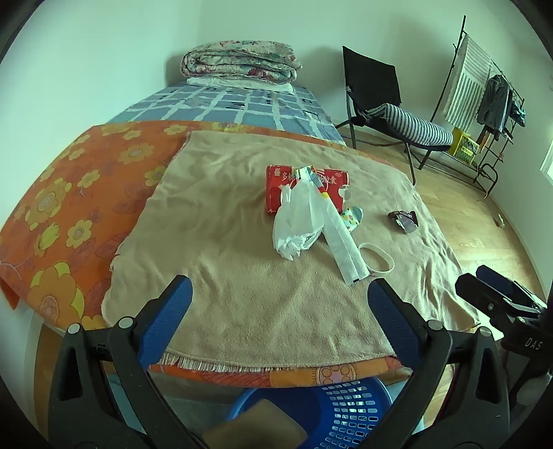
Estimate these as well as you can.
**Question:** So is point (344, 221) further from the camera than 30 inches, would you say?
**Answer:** No

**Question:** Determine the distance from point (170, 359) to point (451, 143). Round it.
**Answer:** Taking depth into account, point (170, 359) and point (451, 143) are 58 inches apart.

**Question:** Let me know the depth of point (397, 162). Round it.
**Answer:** The distance between the lens and point (397, 162) is 59 inches.

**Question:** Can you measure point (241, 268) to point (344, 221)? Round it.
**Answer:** Measured in 3D, the distance from point (241, 268) to point (344, 221) is 7 inches.

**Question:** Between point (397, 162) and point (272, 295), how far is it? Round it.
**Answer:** Point (272, 295) and point (397, 162) sit about 66 inches from each other.

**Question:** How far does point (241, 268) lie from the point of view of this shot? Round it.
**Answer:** Measured from the camera, point (241, 268) is 10 inches away.

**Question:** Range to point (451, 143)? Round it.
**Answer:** Measured from the camera, point (451, 143) is 35 inches away.

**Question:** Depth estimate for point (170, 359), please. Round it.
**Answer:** In this image, the depth of point (170, 359) is roughly 7 inches.

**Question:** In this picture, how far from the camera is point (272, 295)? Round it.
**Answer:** The scene depth at point (272, 295) is 10 inches.

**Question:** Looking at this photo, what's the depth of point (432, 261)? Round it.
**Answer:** The distance from the camera to point (432, 261) is 13 inches.

